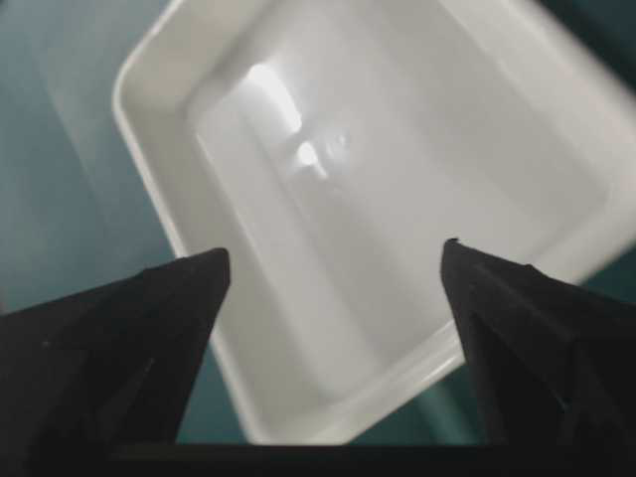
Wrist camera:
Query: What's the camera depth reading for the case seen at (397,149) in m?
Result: The case seen at (397,149) sits about 0.331 m away.
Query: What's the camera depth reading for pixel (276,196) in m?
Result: Pixel (276,196) sits about 0.372 m away.
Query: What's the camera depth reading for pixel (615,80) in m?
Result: Pixel (615,80) sits about 0.279 m away.
